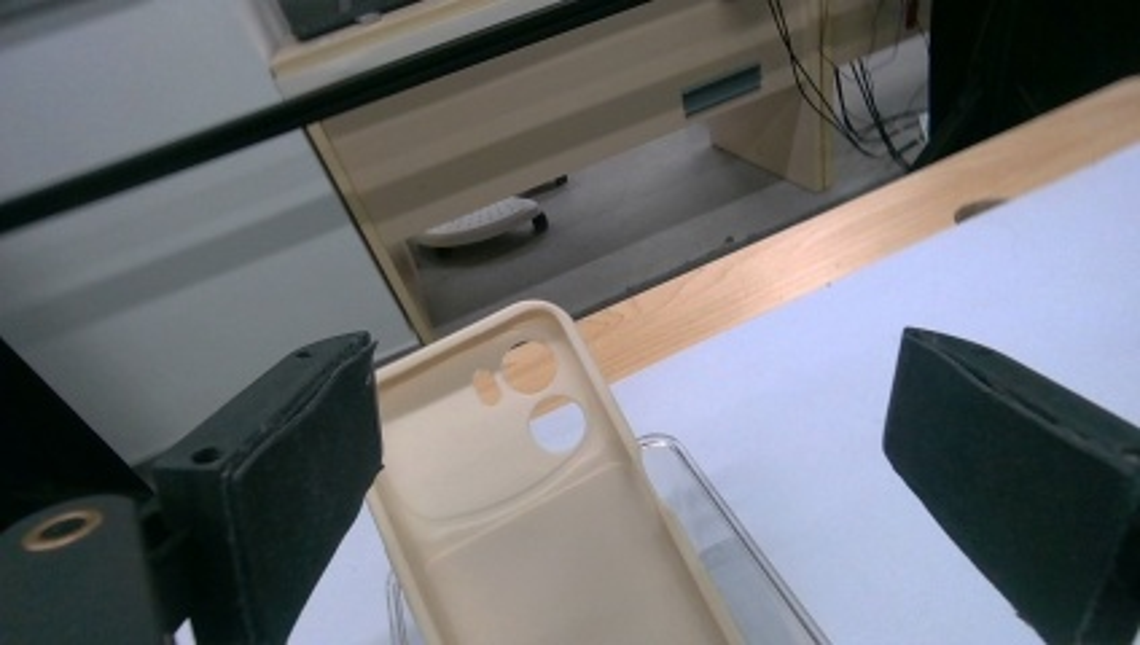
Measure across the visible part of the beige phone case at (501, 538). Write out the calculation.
Actual span ≈ 8.0 cm
Opposite edges: (405, 590), (641, 463)
Apparent span = √((641 - 405)² + (590 - 463)²) = 268 px
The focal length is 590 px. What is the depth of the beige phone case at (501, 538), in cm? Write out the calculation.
Distance from the camera = focal length × actual span / apparent span = 590 × 8.0 / 268 = 17.6 cm
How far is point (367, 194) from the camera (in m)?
1.27
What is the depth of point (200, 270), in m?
1.20
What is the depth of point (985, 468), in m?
0.07
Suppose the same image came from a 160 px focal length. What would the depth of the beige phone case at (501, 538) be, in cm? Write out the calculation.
Distance from the camera = focal length × actual span / apparent span = 160 × 8.0 / 268 = 4.8 cm
